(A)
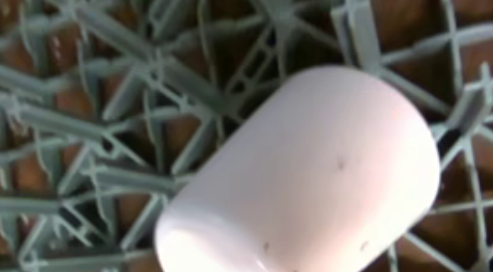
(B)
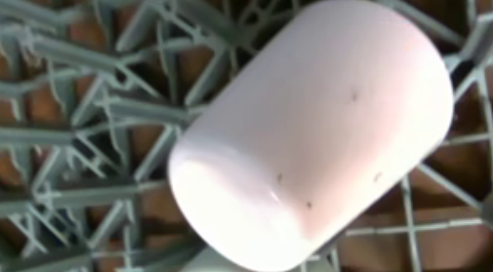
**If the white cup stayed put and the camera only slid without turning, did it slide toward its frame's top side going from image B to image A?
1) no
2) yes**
2

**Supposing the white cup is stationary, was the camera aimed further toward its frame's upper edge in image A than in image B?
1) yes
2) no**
1

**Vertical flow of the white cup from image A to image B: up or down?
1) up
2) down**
1

